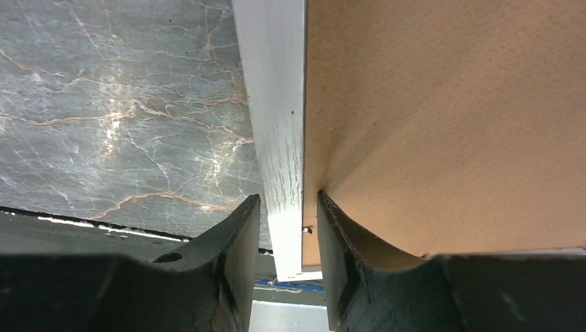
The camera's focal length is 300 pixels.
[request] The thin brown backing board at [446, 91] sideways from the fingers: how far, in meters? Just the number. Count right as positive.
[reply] 0.059
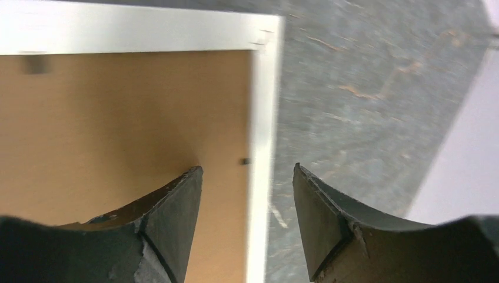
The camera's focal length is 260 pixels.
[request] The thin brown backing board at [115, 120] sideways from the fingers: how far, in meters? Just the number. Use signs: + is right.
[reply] -0.060
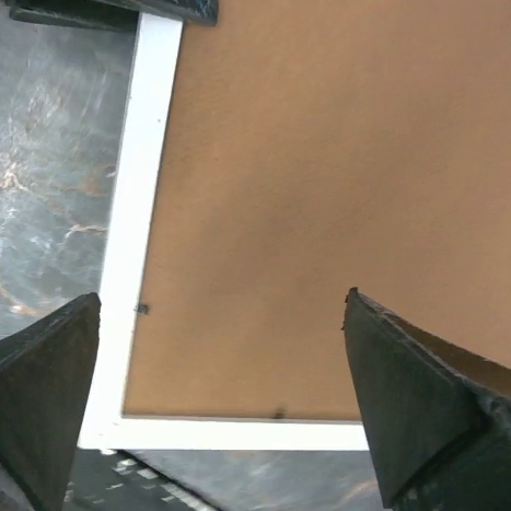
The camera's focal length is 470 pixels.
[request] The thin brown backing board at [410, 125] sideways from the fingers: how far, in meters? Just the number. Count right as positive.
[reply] 0.115
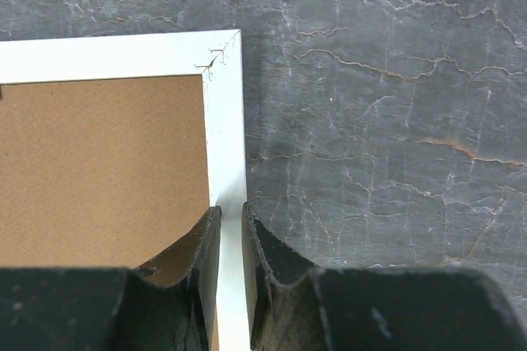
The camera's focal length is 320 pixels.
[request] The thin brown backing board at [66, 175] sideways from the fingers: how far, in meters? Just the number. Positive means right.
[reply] -0.081
